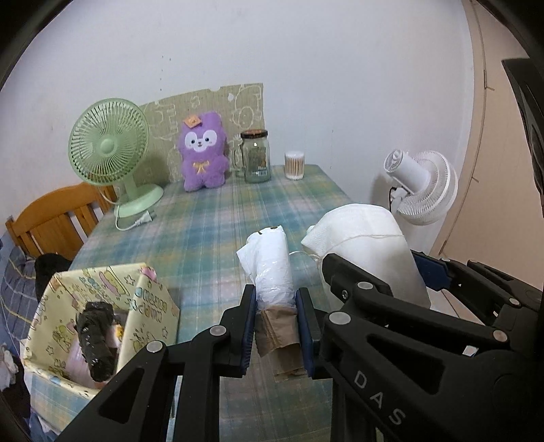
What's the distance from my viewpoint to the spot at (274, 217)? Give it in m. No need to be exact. 0.43 m from the camera.
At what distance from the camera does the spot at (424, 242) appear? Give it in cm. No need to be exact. Somewhere near 109 cm.
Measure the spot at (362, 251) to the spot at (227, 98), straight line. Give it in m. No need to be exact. Just about 0.60 m.
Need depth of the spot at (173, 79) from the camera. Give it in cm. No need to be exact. About 42 cm.
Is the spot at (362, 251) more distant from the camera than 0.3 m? No
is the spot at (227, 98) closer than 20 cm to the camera No
